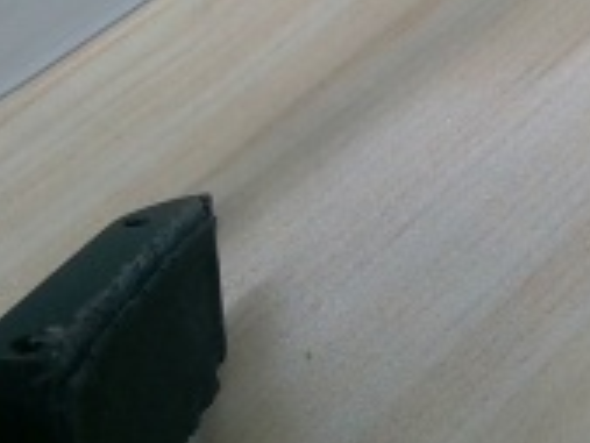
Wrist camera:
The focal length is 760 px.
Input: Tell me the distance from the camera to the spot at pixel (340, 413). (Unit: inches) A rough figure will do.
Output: 4
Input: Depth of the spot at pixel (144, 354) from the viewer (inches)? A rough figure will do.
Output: 3
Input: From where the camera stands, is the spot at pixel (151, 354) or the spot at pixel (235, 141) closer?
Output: spot at pixel (151, 354)
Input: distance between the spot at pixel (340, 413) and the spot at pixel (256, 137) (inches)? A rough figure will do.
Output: 2
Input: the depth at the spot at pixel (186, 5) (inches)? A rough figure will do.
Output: 6
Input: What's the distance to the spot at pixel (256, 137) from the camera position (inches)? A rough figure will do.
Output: 5
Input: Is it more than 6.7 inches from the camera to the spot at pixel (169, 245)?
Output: no
